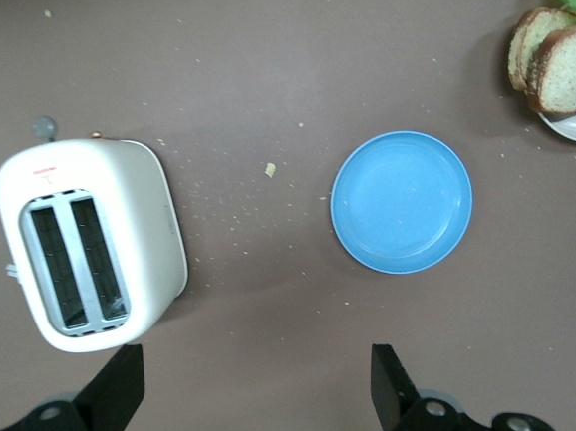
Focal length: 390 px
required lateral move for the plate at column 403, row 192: right
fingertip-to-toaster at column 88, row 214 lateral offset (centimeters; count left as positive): 19.6
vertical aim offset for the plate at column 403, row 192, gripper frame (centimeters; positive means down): -4.8
